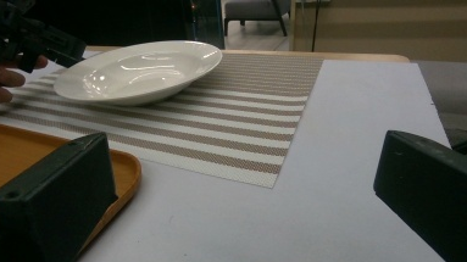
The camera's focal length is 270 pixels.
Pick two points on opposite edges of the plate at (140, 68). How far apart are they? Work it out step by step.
Real span: about 19.8 cm
Opposite edges: (56, 90), (221, 57)
Span in pixels = sqrt((221 - 56)^2 + (90 - 57)^2) = 168 px
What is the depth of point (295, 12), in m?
1.360
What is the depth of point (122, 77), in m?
0.392
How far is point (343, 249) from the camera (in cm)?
14.8
